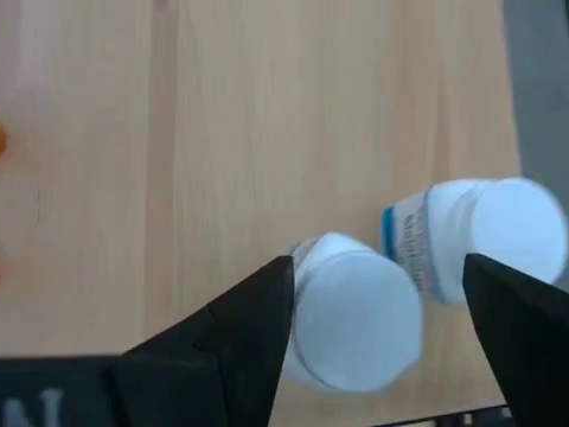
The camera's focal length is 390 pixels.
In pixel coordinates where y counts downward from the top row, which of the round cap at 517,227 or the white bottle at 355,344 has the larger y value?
The white bottle
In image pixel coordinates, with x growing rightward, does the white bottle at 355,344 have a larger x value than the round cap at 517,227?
No
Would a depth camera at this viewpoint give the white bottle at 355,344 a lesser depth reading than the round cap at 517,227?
Yes
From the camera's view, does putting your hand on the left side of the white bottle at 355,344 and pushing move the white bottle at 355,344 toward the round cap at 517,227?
Yes
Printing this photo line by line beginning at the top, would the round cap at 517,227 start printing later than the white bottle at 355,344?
No
